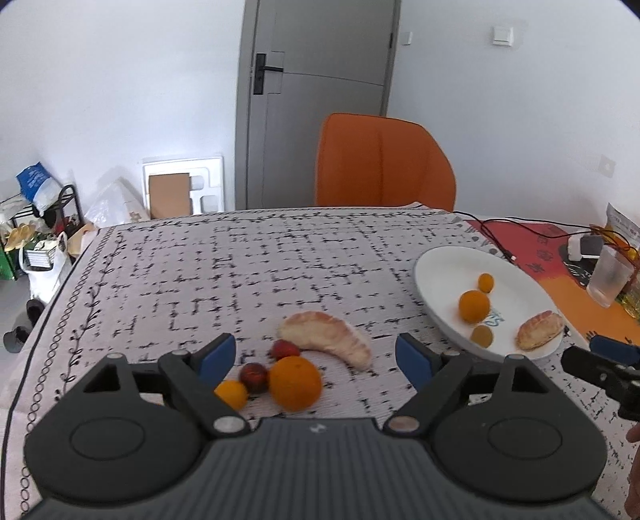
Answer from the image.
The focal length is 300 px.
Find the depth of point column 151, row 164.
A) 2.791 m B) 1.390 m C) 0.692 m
B)
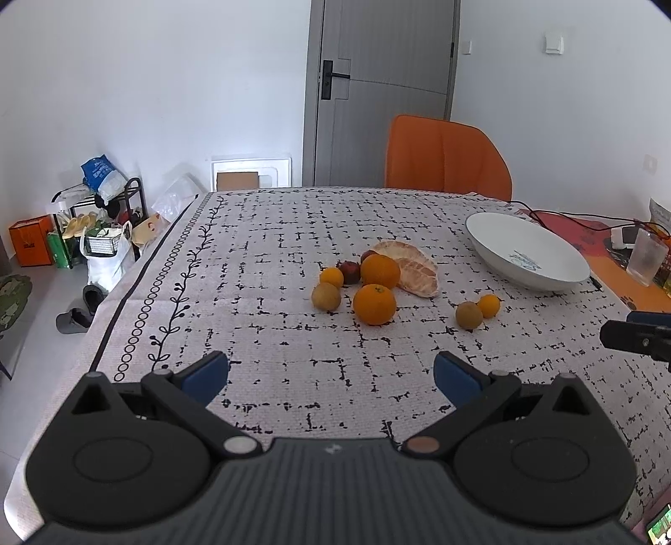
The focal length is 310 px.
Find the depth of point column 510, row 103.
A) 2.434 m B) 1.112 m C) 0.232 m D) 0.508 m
B)
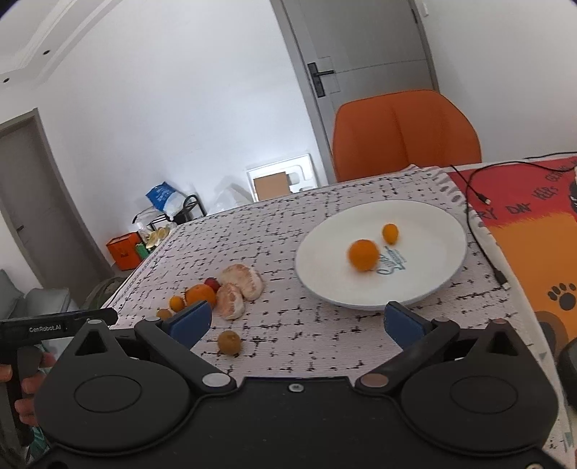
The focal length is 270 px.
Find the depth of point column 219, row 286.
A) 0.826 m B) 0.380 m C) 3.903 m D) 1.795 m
B)
